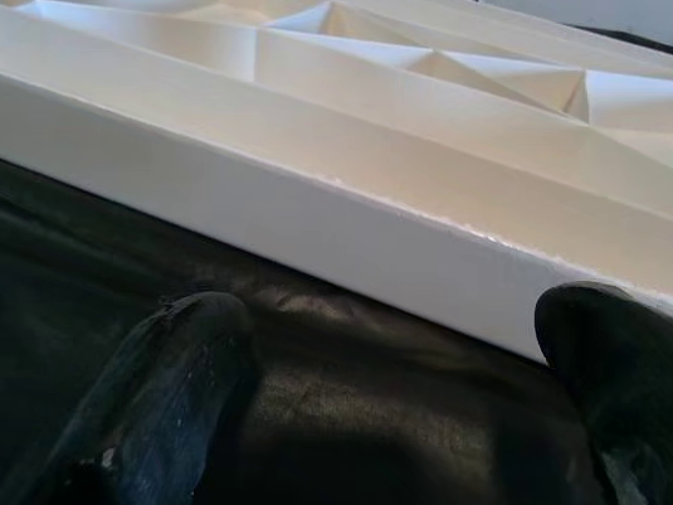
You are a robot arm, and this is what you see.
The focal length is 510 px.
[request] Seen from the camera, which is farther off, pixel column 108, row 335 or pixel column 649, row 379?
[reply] pixel column 108, row 335
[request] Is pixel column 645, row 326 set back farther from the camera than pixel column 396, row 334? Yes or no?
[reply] No
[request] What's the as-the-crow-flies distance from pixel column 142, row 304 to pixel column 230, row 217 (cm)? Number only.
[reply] 3.1
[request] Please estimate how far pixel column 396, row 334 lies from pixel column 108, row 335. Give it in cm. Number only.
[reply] 6.8
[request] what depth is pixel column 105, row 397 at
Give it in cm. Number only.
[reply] 6.4
